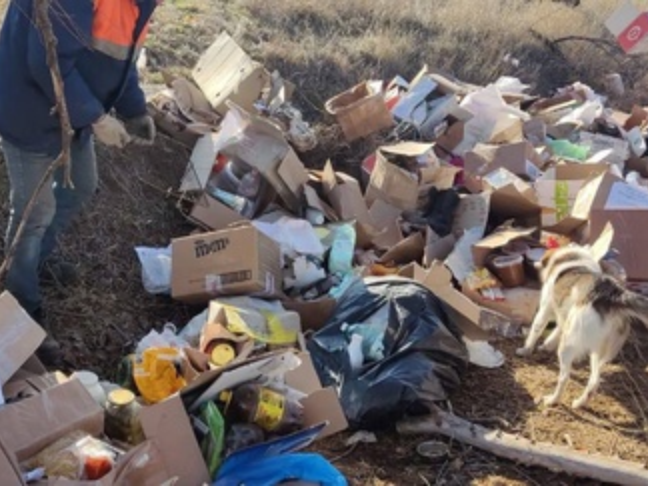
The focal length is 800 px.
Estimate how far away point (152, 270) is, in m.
4.09
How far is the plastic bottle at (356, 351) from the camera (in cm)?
351.5
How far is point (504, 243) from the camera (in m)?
4.55
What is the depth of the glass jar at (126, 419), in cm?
259.2
